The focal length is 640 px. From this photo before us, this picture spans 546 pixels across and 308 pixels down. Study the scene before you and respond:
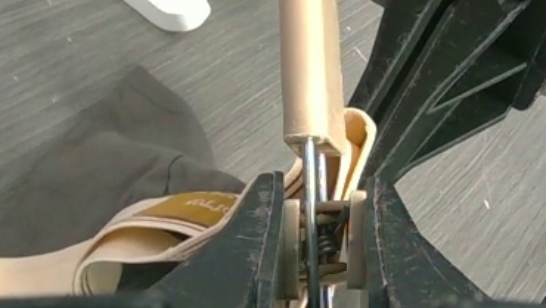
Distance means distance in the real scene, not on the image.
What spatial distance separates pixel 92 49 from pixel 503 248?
0.37 m

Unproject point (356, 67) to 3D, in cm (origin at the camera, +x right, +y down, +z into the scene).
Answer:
(7.0, -7.3, 52.5)

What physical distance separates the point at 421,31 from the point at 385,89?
2.0 cm

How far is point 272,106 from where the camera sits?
18.56 inches

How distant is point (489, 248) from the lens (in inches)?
21.07

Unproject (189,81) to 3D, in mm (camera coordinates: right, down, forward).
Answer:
(-56, -50, 444)

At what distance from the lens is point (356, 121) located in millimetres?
177

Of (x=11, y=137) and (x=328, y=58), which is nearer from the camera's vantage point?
(x=328, y=58)

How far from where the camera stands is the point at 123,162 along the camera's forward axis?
398 millimetres

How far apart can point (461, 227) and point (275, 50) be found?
0.21 meters

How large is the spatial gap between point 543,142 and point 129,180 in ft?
1.39

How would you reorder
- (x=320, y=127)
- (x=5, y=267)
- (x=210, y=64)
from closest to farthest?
(x=320, y=127) < (x=5, y=267) < (x=210, y=64)

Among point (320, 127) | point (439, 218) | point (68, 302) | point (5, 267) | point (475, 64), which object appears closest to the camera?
point (68, 302)

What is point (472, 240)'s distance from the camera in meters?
0.53

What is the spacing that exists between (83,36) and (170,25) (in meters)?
0.06

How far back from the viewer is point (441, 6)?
0.608 ft

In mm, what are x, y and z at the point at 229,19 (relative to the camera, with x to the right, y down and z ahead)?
(-32, -101, 477)

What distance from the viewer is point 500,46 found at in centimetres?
20.8

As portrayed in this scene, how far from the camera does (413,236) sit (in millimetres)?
103

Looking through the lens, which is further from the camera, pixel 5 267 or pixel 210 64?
pixel 210 64

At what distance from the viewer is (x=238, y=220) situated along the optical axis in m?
0.11

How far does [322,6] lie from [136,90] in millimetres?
300

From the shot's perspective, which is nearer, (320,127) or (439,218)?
(320,127)
